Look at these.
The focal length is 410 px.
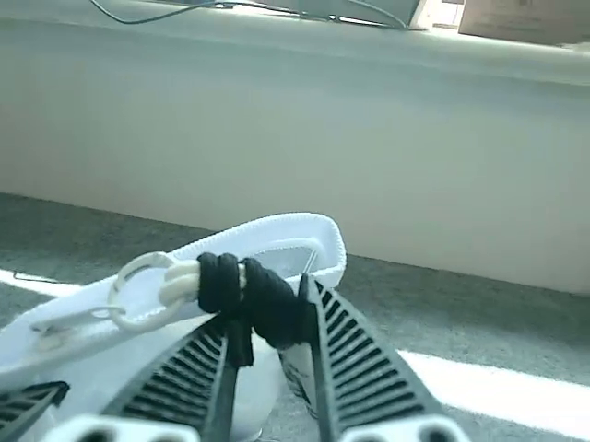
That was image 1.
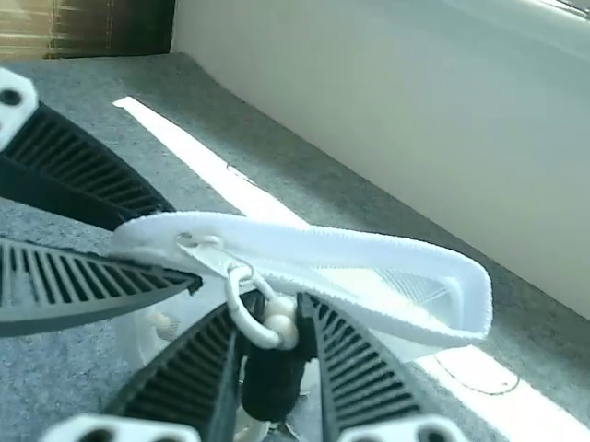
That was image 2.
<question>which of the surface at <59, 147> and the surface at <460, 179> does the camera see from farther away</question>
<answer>the surface at <460, 179></answer>
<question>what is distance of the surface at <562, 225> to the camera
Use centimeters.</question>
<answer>approx. 45.5 centimeters</answer>
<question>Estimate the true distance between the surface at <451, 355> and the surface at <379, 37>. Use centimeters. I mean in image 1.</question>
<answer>approx. 30.4 centimeters</answer>
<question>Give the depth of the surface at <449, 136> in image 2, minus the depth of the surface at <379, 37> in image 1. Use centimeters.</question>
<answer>10.6 centimeters</answer>
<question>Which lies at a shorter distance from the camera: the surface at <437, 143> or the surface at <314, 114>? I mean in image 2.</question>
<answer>the surface at <437, 143></answer>
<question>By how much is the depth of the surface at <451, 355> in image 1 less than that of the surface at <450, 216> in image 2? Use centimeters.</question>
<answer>14.7 centimeters</answer>
